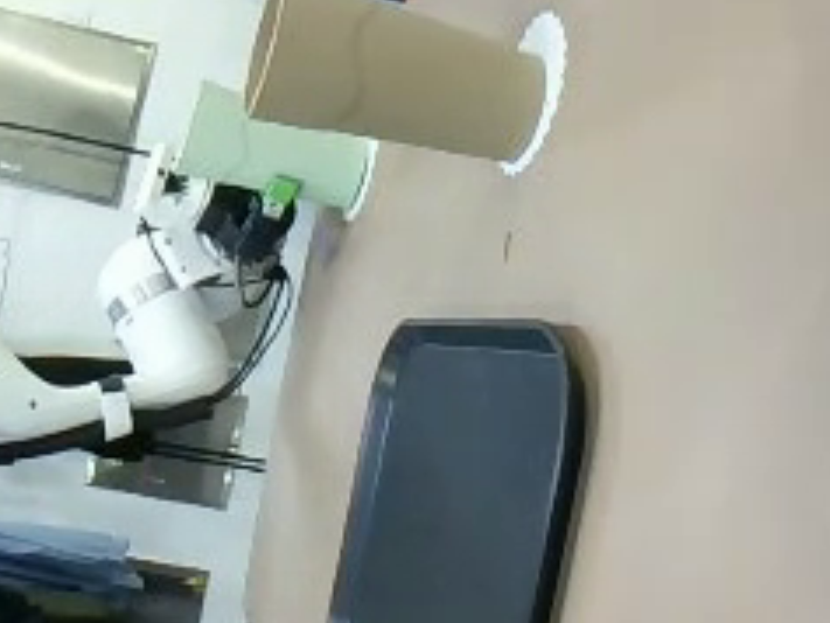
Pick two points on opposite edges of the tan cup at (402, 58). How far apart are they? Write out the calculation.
Actual size ≈ 7.1 cm
Edge pixels: (385, 137), (414, 10)
Size in the image = √((414 − 385)² + (137 − 10)²) = 130 px
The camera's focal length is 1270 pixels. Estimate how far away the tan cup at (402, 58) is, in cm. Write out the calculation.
Distance = focal length × actual size / size in the image = 1270 × 7.1 / 130 = 69.4 cm
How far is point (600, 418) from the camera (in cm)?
55.3
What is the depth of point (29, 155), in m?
4.345
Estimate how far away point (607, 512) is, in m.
0.525
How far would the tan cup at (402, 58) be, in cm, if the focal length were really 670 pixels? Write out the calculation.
Distance = focal length × actual size / size in the image = 670 × 7.1 / 130 = 36.6 cm
